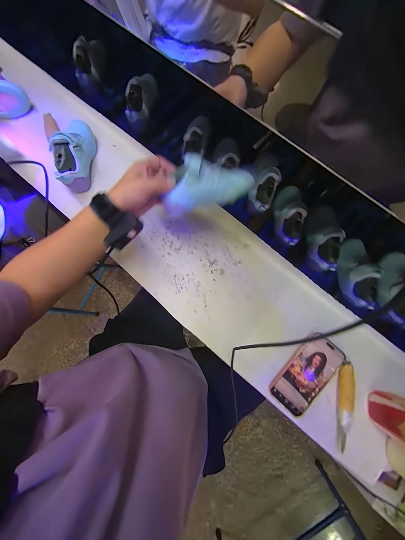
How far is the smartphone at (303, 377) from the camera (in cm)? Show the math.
Edge pixels: (331, 342), (282, 404)
Physical size across the view ≈ 16.2 cm
Apparent size = √((331 - 282)² + (404 - 342)²) = 79 px
Focal length ≈ 180 px
Depth = focal length · physical size / apparent size = 180 · 16.2 / 79 = 36.9 cm
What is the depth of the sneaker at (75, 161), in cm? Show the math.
Edge pixels: (71, 121), (87, 191)
Physical size across the view ≈ 16.7 cm
Apparent size = √((87 - 71)² + (191 - 121)²) = 72 px
Depth = focal length · physical size / apparent size = 180 · 16.7 / 72 = 41.8 cm
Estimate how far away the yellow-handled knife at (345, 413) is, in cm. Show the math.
Edge pixels: (347, 361), (342, 453)
Physical size across the view ≈ 17.9 cm
Apparent size = √((347 - 342)² + (453 - 361)²) = 92 px
Depth = focal length · physical size / apparent size = 180 · 17.9 / 92 = 35.0 cm
